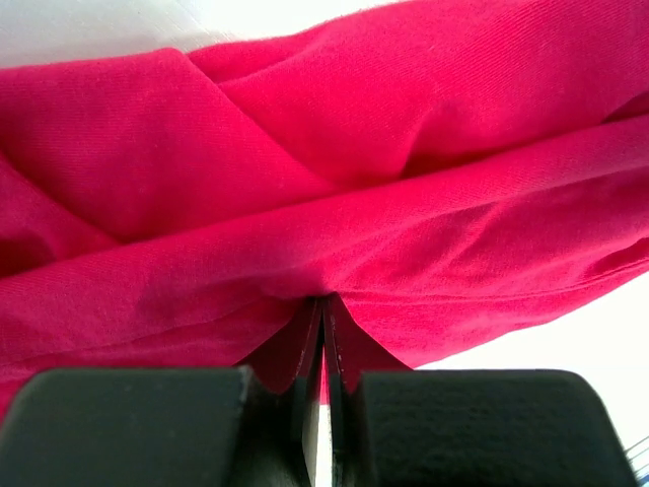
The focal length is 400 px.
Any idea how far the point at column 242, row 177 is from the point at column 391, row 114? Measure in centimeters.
4.3 centimeters

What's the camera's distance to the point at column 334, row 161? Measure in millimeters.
112 millimeters

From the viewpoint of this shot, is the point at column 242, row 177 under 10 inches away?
yes

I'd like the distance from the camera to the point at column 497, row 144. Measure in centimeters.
11.7 centimeters

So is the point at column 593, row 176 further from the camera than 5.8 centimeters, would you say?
yes

